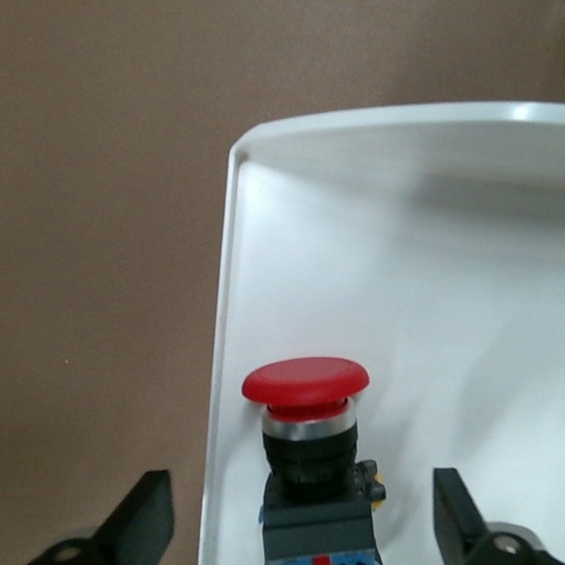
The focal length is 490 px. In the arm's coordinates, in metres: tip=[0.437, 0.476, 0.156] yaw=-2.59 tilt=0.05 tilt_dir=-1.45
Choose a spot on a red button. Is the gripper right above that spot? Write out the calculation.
Red button: pixel (307, 433)
Where the gripper would land: (301, 481)
Offset right in the image ≈ 0.004 m
Offset up in the image ≈ 0.025 m
Image right, in the arm's axes = (cos(yaw), sin(yaw)) = (cos(-2.59), sin(-2.59)) = (-0.852, -0.524)
Image up, in the arm's axes = (-sin(yaw), cos(yaw)) = (0.524, -0.852)
Move = offset right * image right + offset up * image up = 0.004 * (-0.852, -0.524) + 0.025 * (0.524, -0.852) = (0.010, -0.023) m
Target = tip + move = (0.437, 0.476) + (0.010, -0.023) = (0.447, 0.453) m
Length of the move = sqrt(0.010^2 + (-0.023)^2) = 0.025 m
Lined up (within 0.02 m)? 0.025 >= 0.02, so no
